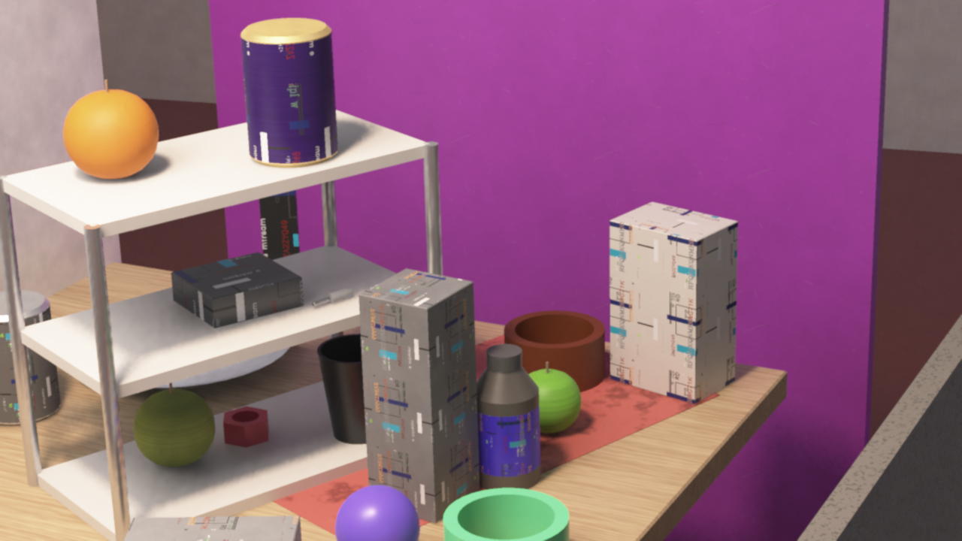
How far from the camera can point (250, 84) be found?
1.606 metres

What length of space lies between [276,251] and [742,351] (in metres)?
0.539

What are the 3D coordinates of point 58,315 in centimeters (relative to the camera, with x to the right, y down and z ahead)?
(-44.8, 4.7, 209.2)

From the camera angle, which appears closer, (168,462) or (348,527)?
(348,527)

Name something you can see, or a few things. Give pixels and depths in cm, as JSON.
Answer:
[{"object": "nut", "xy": [246, 427], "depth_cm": 173.9}]

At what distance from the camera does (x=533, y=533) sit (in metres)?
1.571

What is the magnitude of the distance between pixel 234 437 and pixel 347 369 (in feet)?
0.411

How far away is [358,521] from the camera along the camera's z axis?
152.1cm

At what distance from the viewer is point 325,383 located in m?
1.735

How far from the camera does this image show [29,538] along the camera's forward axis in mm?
1621

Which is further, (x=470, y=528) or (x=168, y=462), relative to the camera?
(x=168, y=462)

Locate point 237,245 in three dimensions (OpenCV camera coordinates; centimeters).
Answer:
(-30.6, -3.2, 247.6)

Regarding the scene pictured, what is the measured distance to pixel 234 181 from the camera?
1590 mm

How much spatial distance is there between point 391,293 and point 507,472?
7.67 inches

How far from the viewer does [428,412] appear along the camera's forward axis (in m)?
1.591

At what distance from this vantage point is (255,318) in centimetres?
167.1

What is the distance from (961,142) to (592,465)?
11.757 feet
